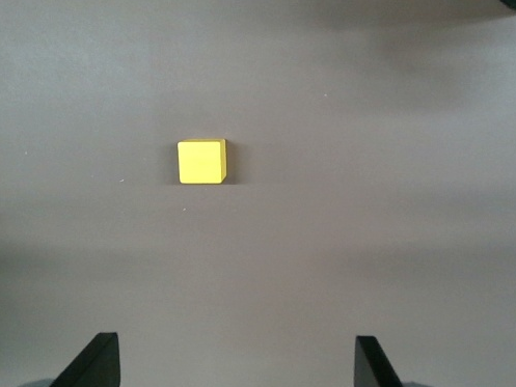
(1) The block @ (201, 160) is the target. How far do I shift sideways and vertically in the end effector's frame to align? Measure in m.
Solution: left by 0.063 m, up by 0.070 m
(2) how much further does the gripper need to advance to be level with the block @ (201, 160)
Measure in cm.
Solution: about 31.9 cm
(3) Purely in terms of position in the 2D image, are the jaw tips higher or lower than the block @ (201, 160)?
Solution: lower
